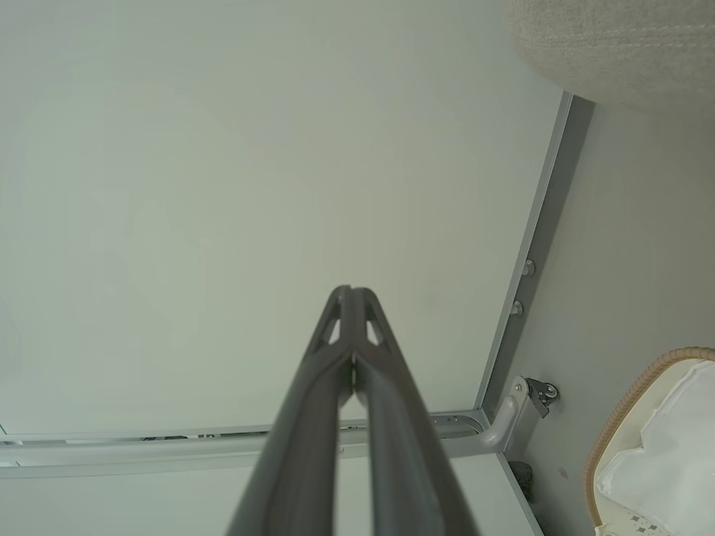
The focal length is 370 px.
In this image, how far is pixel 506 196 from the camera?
674 mm

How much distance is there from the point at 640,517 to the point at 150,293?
0.81 meters

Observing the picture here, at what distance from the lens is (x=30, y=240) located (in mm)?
596

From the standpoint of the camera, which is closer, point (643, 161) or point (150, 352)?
point (643, 161)

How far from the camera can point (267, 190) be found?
614 mm

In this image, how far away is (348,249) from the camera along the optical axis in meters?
0.69

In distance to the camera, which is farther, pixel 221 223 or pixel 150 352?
pixel 150 352

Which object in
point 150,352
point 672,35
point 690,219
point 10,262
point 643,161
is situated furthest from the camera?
point 150,352

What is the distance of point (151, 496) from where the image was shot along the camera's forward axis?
70.1 cm

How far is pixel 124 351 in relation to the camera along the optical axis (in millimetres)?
728

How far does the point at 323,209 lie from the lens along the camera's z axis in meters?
0.64

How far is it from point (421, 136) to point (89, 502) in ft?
3.07

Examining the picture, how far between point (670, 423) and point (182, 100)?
753 millimetres

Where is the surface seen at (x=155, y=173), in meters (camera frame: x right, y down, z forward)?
(-0.330, -0.154, 0.576)

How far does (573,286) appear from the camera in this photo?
0.70 metres

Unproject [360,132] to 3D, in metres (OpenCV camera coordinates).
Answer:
(0.004, -0.219, 0.589)

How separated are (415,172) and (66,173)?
22.58 inches

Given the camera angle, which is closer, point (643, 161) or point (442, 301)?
point (643, 161)

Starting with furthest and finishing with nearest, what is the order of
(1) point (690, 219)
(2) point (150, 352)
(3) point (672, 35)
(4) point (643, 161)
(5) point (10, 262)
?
(2) point (150, 352) > (5) point (10, 262) > (4) point (643, 161) > (1) point (690, 219) > (3) point (672, 35)

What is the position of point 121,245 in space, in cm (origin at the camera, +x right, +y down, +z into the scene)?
(-41.7, -4.0, 62.2)

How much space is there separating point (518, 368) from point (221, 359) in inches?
27.02

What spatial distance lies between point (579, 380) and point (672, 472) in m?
0.28

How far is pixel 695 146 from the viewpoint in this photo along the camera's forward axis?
46.8 cm
